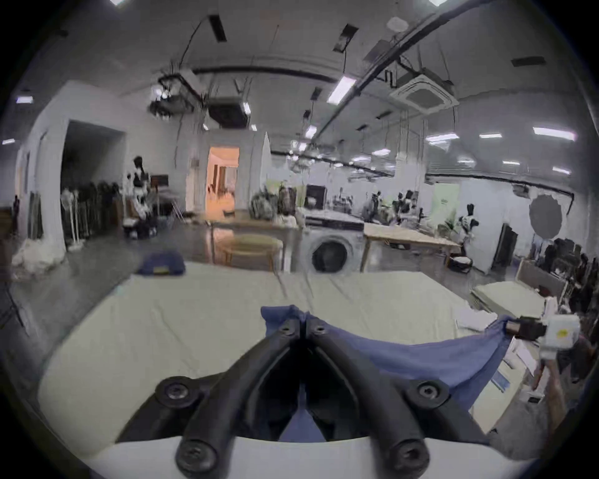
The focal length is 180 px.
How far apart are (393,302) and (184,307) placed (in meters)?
1.000

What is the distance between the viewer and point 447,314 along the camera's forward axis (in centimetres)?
69.9

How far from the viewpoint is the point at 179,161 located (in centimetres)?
466.8

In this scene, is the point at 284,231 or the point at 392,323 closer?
the point at 392,323

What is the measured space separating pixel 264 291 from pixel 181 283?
16.71 inches

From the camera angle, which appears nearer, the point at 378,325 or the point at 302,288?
the point at 378,325

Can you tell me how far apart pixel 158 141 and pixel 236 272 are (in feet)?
18.359

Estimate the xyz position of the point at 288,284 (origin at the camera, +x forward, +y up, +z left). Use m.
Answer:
(0.947, -0.242, 0.064)

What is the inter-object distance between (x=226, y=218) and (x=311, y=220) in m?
0.862

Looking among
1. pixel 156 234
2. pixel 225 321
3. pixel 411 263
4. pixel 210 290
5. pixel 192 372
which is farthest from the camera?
pixel 411 263

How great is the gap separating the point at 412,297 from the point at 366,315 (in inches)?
15.54

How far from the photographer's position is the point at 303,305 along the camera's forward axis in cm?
76.9

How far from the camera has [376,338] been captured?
22.94 inches

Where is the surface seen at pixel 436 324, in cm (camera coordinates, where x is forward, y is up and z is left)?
(63.0, -41.1, -66.5)

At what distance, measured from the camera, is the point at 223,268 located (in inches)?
39.56

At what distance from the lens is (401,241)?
167.3 cm

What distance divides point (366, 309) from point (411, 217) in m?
4.236

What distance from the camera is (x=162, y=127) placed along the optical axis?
3.590 m

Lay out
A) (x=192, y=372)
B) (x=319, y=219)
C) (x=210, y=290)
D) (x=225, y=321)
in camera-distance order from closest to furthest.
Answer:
(x=192, y=372)
(x=225, y=321)
(x=210, y=290)
(x=319, y=219)

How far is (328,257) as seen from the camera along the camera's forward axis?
5.418ft

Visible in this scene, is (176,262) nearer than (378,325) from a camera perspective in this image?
No

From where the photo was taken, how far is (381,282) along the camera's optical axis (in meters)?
1.073

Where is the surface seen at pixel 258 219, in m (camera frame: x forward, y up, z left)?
(1.760, 0.210, 0.414)
